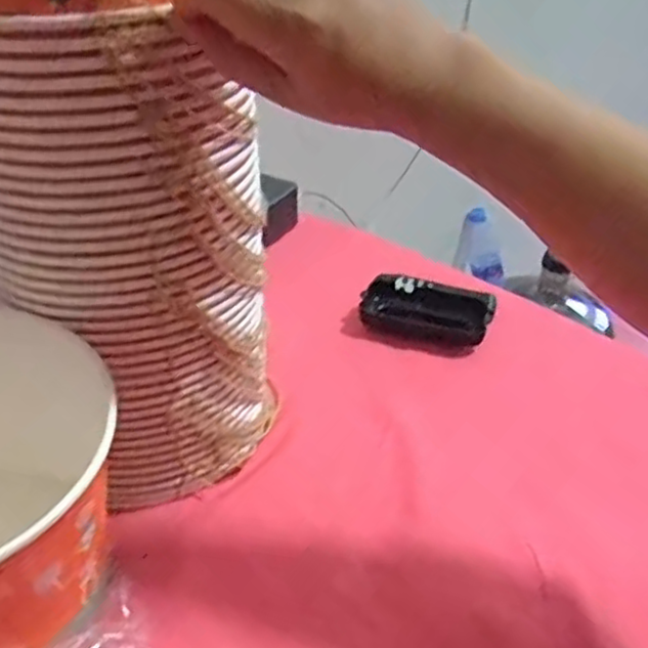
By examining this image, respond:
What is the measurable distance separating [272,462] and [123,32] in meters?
0.31

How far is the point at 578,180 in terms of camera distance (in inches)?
12.48

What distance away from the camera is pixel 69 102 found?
32.6 cm

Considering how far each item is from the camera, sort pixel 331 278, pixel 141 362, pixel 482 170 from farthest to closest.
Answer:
1. pixel 331 278
2. pixel 141 362
3. pixel 482 170

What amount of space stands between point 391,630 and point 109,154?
0.29 metres

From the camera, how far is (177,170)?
35.2 centimetres

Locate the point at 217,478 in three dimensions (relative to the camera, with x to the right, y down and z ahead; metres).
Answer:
(-0.071, 0.103, 0.492)

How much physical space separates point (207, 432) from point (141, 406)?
5.4cm

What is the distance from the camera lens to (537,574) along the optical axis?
0.43m

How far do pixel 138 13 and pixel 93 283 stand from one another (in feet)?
0.45

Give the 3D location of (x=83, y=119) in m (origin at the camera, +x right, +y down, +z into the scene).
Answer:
(-0.107, -0.092, 0.329)

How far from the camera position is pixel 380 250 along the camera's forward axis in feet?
2.52

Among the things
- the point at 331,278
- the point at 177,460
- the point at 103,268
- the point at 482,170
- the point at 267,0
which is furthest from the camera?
the point at 331,278

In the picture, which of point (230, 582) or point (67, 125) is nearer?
point (67, 125)

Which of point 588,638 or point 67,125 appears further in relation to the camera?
point 588,638

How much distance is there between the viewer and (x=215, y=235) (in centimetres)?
38.7

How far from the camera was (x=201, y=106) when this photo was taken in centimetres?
34.4

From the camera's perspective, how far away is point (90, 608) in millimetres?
394

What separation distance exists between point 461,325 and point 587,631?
27.8 centimetres

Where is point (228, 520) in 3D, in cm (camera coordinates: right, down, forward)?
(-6.1, 12.6, 47.3)

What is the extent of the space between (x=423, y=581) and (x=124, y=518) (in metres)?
0.19

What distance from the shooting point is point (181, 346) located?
0.41 m
